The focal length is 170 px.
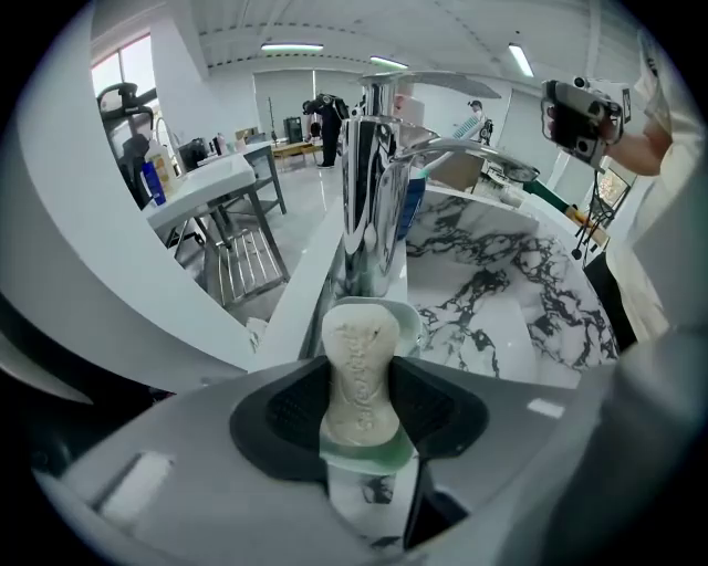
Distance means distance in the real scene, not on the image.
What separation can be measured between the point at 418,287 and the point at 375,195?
0.903 ft

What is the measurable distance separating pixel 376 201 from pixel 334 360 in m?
0.105

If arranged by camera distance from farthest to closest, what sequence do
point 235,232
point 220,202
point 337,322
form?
point 235,232 > point 220,202 > point 337,322

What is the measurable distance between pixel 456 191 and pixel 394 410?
1.189 feet

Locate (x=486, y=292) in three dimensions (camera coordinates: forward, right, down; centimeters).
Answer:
(32.4, 29.5, 2.8)

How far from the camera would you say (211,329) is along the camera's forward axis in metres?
0.345

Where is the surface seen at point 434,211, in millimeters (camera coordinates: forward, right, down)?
(301, 155, -136)

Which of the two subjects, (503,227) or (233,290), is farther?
(233,290)

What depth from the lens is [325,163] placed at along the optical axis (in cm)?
276.1

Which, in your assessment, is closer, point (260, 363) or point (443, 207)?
point (260, 363)

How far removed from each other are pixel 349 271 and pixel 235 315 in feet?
3.593

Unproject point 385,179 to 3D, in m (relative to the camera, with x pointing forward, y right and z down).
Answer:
(0.096, 0.019, -0.064)

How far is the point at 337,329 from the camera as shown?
0.093m

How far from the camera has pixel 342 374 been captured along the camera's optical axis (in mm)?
92

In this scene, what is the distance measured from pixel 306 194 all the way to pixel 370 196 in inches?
91.35

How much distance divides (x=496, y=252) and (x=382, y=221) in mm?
383

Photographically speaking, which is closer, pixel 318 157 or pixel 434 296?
pixel 434 296

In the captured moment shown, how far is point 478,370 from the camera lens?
0.229 meters

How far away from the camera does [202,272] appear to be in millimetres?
794

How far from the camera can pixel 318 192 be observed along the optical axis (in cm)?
206.1

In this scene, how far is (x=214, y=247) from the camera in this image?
3.329 feet

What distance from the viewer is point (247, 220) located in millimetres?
1622

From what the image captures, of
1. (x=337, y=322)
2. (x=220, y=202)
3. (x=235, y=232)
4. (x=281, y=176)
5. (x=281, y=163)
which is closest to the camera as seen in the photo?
(x=337, y=322)
